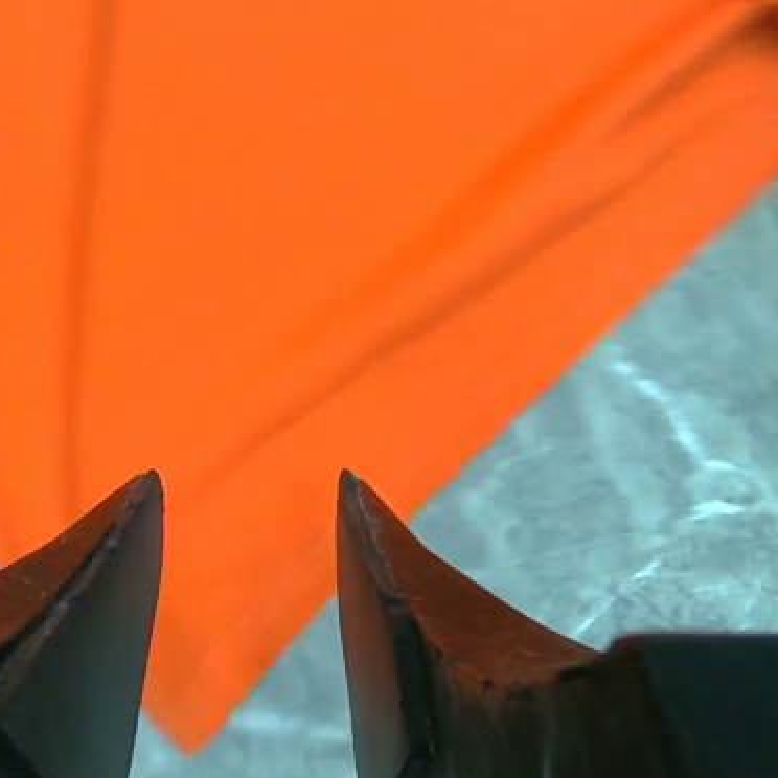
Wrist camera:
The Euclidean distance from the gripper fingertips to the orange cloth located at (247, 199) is 12 cm.
